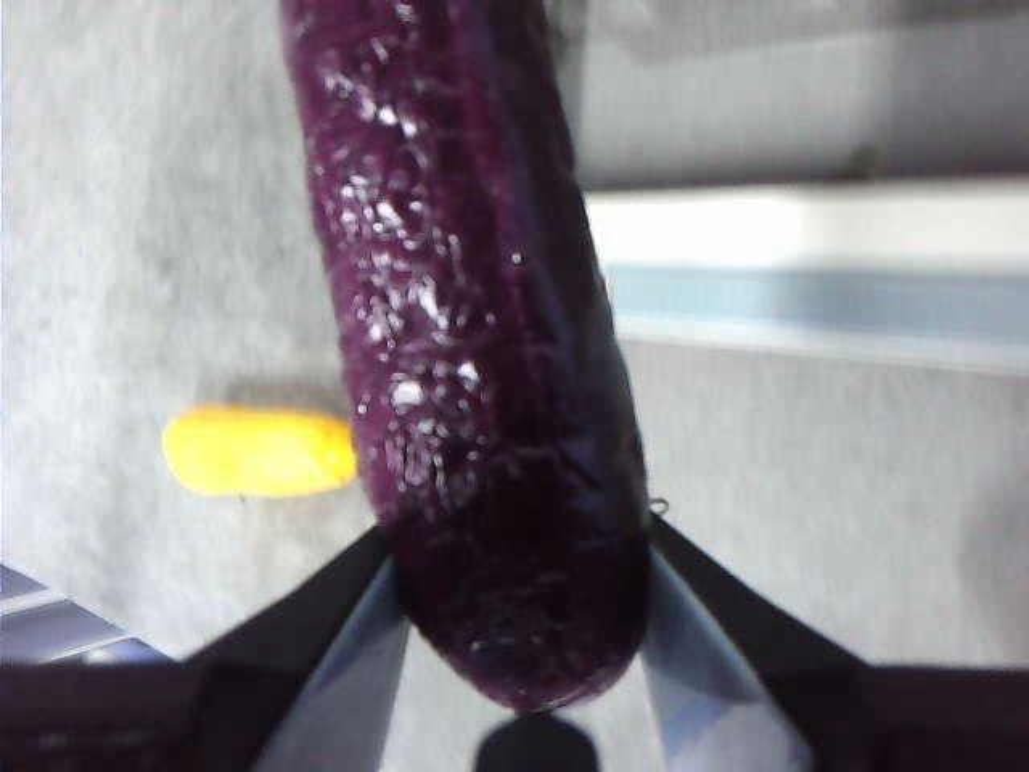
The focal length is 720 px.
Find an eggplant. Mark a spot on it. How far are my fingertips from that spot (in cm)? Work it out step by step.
Where the fingertips would meet: pixel (526, 523), depth ≈ 13.4 cm
Eggplant: pixel (494, 417), depth ≈ 9.7 cm
Forward = object depth - fingertip depth = 9.7 - 13.4 = -3.7 cm
Right of the fingertips ≈ -0.4 cm
Down from the fingertips ≈ -2.1 cm
Distance = √(forward² + right² + down²) = √((-3.7)² + (-0.4)² + (-2.1)²) = 4.3 cm
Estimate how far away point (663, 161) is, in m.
0.268
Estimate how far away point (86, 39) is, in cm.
48.8
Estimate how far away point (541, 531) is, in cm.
10.0
